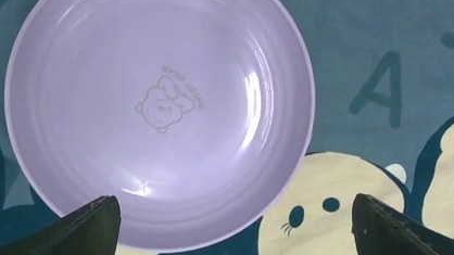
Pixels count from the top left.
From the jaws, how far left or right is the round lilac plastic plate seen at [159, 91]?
5.2 cm left
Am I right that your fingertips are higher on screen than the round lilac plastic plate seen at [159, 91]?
No
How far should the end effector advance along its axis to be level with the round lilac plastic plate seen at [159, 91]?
About 13.8 cm
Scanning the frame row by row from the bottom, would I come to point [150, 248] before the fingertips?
Yes
